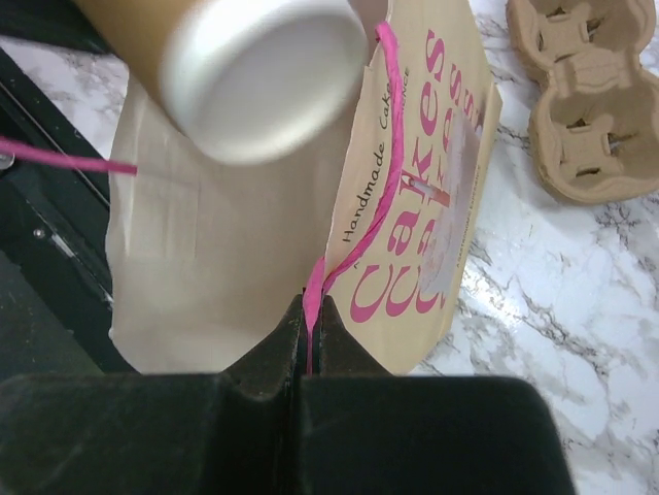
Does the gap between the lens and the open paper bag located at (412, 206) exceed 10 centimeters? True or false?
true
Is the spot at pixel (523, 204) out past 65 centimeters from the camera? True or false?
false
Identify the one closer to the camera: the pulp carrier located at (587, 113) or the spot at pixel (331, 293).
the spot at pixel (331, 293)
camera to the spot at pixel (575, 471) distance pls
~37 centimeters
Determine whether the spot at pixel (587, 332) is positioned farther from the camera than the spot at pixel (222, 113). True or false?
true
